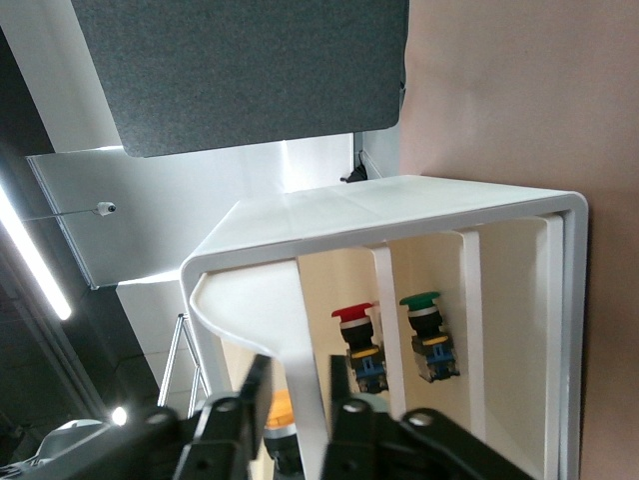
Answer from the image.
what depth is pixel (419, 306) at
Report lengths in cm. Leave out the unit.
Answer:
35.7
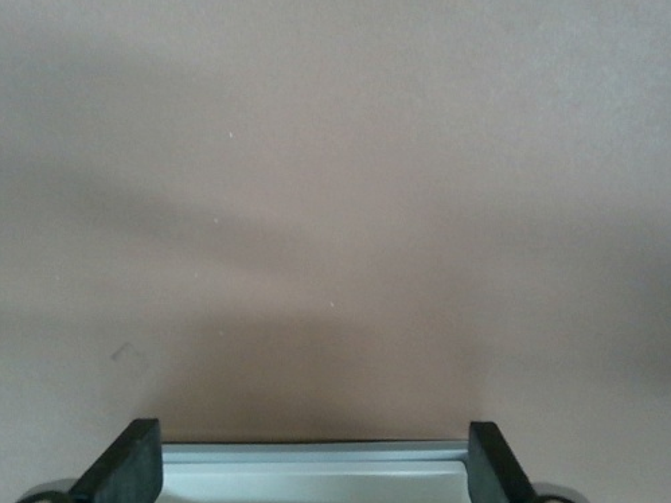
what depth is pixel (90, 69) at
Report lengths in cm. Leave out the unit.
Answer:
31.4
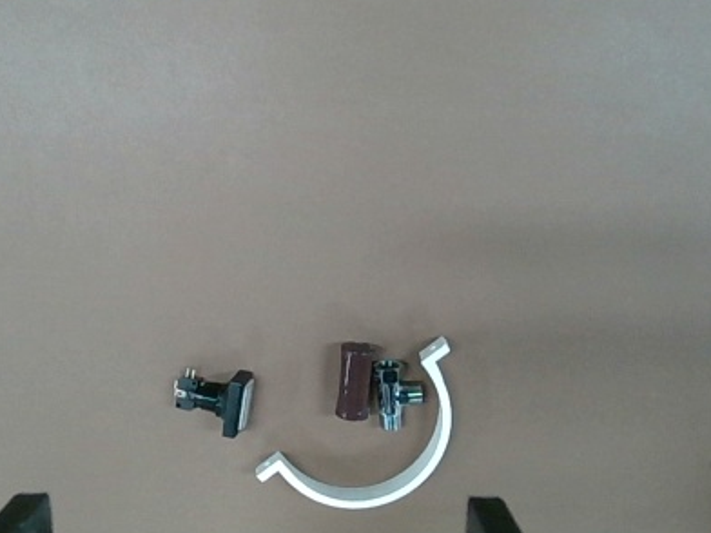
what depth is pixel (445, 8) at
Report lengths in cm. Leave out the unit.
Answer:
55.7
